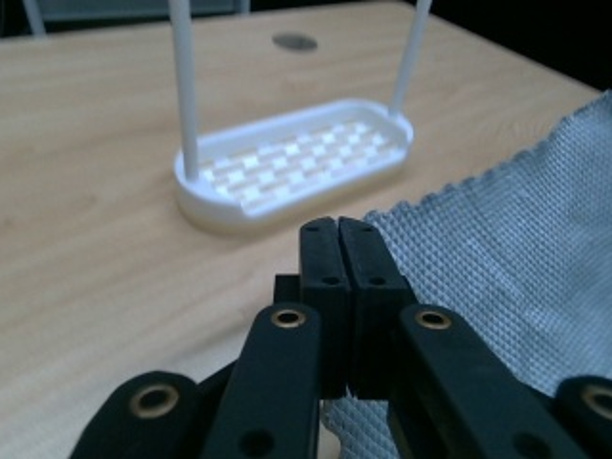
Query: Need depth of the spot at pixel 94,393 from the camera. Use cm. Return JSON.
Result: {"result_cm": 16.1}
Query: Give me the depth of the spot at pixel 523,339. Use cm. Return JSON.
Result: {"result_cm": 17.2}
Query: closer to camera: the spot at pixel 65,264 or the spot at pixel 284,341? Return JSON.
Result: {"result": "spot at pixel 284,341"}
